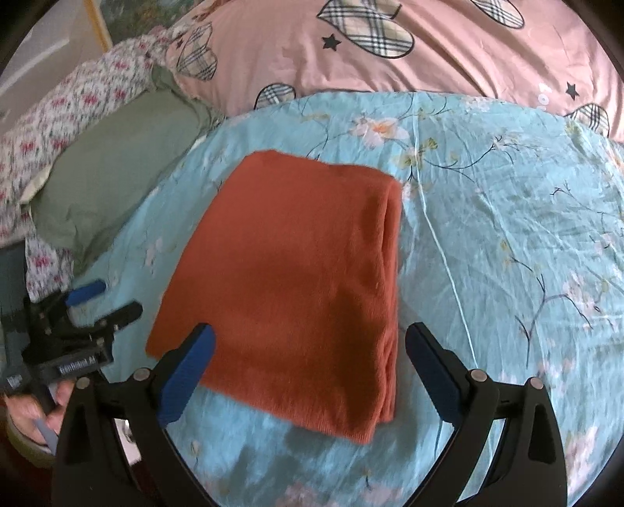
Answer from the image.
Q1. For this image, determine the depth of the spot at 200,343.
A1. Around 0.097 m

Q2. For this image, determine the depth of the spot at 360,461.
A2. Around 0.115 m

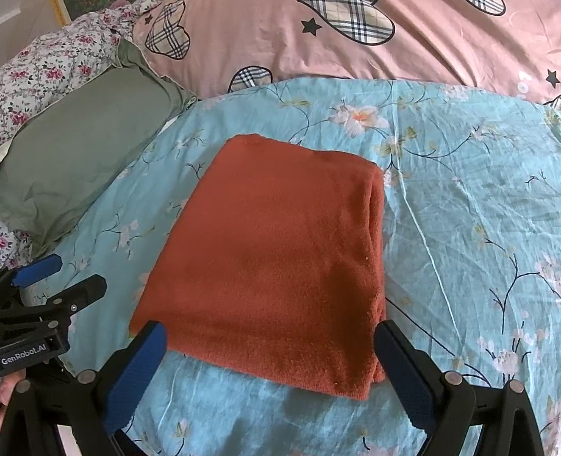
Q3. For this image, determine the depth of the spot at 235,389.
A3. Around 0.187 m

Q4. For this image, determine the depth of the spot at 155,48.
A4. Around 0.578 m

